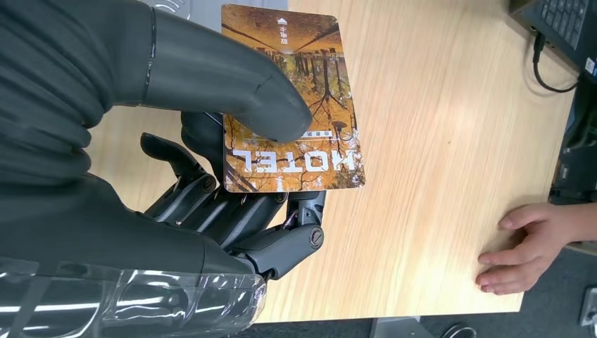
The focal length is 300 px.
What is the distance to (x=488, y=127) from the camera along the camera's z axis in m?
0.359

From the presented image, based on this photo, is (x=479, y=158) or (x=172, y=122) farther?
(x=479, y=158)

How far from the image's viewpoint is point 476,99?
13.48 inches

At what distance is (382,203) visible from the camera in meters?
0.295

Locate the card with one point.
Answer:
[324,88]

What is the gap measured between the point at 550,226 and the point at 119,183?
48.9 cm

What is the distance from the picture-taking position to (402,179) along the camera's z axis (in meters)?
0.303

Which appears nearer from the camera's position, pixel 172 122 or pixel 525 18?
pixel 172 122

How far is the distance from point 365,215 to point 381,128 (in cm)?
8.3

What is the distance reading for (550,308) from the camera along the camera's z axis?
2056 mm

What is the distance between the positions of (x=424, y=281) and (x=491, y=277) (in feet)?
0.367

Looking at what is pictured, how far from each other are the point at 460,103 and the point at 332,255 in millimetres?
217

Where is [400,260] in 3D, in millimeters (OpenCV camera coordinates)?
(107, 92, 315)

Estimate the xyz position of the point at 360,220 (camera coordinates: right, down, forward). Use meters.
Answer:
(0.059, 0.045, 0.286)

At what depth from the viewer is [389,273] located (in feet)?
1.022

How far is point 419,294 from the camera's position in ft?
1.105

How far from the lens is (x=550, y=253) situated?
1.257 ft

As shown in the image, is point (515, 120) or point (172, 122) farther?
point (515, 120)
